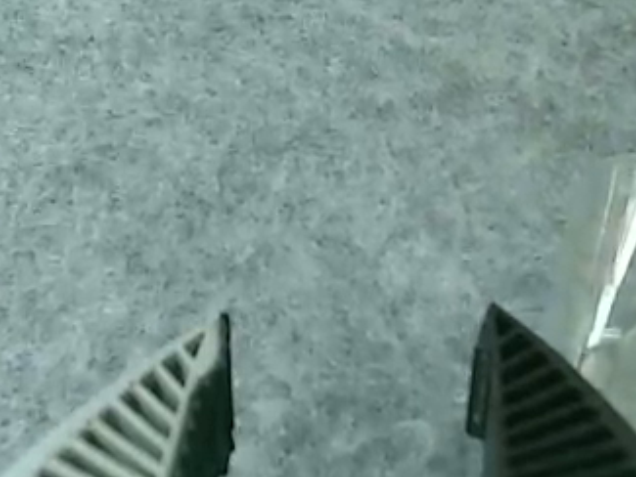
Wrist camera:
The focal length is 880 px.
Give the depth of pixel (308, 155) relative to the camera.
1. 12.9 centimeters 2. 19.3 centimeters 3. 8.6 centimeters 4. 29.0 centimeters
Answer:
2
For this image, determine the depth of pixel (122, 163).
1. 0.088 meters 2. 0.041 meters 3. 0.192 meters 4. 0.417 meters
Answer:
3
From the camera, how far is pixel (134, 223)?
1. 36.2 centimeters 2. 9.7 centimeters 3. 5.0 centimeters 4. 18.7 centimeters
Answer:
4
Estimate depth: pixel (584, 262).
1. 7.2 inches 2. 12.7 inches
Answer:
1
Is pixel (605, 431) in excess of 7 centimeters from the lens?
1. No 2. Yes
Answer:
2
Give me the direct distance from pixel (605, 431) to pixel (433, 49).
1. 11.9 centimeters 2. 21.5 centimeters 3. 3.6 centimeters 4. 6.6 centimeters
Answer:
1
